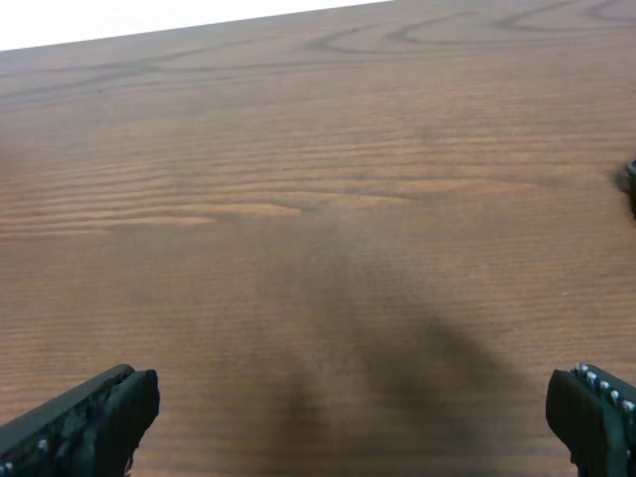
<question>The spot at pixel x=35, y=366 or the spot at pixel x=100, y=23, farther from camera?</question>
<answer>the spot at pixel x=100, y=23</answer>
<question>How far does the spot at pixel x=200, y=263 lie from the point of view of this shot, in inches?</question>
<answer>11.1 inches</answer>
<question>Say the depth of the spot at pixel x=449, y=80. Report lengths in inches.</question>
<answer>14.7 inches</answer>
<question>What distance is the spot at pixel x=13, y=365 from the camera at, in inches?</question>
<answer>10.0 inches</answer>
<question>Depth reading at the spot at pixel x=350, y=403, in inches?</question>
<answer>8.0 inches</answer>
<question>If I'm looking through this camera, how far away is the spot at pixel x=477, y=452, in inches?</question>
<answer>7.1 inches</answer>
